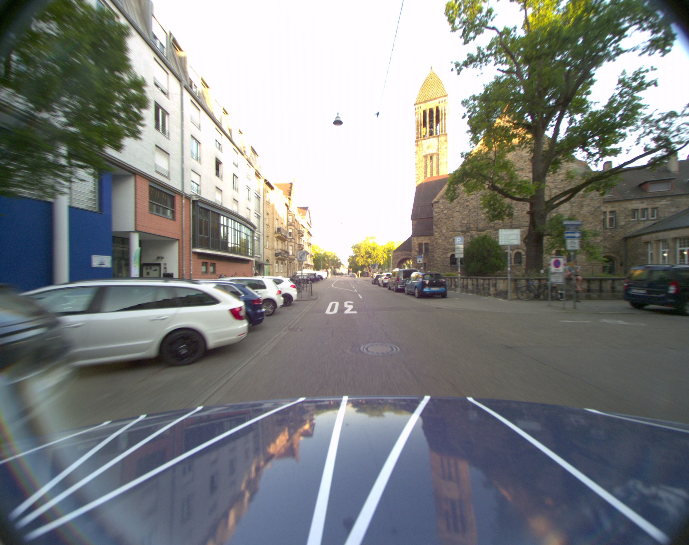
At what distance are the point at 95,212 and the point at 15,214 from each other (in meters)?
3.03

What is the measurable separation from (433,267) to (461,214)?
770 centimetres

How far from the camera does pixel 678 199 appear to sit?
24168 mm

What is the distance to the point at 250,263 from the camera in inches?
1208

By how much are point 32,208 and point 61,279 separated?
10.0 ft

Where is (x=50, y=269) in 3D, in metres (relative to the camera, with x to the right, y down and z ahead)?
(-12.87, -0.26, 10.55)

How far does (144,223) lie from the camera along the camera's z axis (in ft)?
47.7

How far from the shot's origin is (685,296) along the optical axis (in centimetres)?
837

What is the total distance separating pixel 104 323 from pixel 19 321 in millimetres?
1317

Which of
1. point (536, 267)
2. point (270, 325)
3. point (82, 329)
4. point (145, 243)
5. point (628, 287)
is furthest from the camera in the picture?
point (145, 243)

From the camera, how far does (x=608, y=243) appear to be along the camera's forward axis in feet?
86.3

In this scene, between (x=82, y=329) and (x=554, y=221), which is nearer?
(x=82, y=329)

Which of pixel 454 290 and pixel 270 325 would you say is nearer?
pixel 270 325

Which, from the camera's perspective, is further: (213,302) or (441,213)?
(441,213)

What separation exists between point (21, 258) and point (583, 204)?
41561 mm

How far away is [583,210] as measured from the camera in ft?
83.2

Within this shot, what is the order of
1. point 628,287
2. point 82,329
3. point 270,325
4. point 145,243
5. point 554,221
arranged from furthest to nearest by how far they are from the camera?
point 145,243 > point 554,221 > point 628,287 > point 270,325 > point 82,329

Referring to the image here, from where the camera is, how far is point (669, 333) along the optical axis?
6.34 meters

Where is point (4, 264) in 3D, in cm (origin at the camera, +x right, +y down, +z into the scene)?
(-1310, -41, 927)

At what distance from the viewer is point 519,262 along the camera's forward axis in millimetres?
33641

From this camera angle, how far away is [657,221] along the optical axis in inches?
973

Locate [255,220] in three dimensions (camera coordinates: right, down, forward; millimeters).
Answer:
(-12193, -7376, 32553)

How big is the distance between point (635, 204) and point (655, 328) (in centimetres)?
2974
